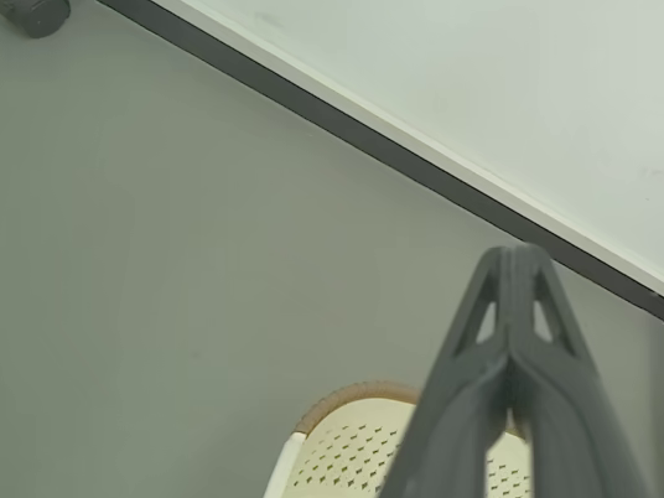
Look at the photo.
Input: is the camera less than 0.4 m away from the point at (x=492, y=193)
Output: no
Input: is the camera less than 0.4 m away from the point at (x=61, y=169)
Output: no
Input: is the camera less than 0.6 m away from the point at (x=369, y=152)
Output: no
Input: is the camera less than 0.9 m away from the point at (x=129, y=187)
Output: yes
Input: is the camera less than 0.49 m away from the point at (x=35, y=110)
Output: no
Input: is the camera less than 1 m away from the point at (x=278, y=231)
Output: yes
